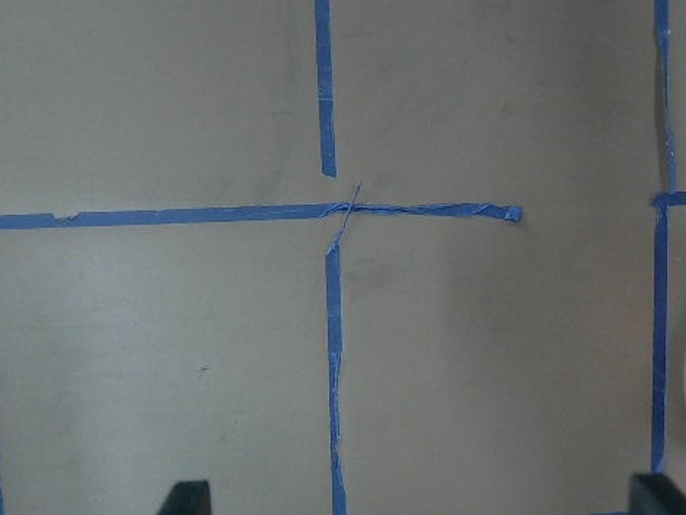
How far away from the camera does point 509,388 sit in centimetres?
48.3

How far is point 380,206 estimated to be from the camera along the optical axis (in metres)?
0.469

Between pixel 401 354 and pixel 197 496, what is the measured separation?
1.147 ft

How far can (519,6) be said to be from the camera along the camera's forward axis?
0.456 meters

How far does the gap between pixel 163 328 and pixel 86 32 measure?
0.677 ft

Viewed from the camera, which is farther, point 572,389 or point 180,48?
point 572,389

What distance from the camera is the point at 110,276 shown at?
470 mm

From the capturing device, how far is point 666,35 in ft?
1.508

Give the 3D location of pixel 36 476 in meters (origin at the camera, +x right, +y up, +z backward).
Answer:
(-0.216, -0.155, -0.483)

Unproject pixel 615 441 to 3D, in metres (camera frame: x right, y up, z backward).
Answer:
(0.200, -0.135, -0.489)

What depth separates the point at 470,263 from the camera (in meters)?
0.474

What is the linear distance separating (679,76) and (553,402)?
0.248 metres

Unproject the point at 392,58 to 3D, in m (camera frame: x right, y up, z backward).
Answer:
(0.034, 0.136, -0.458)

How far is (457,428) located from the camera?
48.6 centimetres

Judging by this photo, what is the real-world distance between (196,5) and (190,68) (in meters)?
0.042

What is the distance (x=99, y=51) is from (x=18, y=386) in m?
0.238

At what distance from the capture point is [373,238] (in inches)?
18.54

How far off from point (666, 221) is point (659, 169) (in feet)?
0.124

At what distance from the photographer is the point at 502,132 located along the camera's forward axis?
1.525ft
